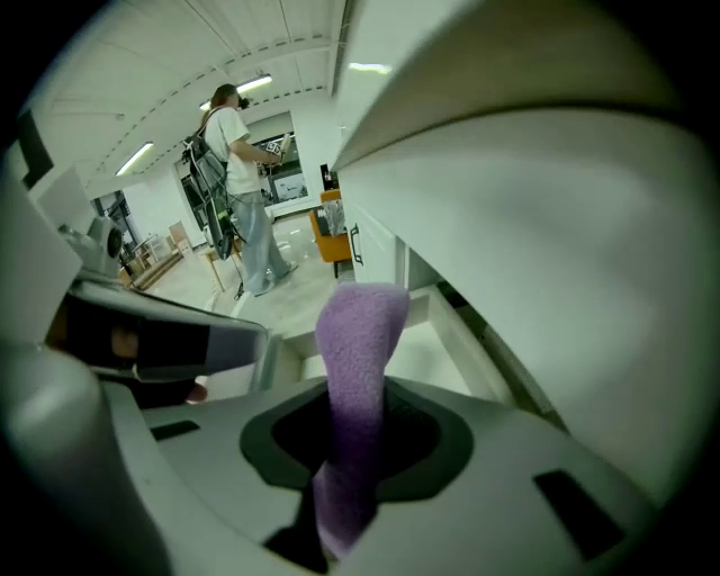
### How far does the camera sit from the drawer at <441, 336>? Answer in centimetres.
Around 20 cm

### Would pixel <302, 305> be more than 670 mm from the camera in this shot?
Yes

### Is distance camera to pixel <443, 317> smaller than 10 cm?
No

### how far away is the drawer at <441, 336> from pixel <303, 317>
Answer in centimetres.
Around 96 cm

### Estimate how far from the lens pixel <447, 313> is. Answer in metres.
Around 0.18 m

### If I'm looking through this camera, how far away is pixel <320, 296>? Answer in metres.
Around 1.17 m

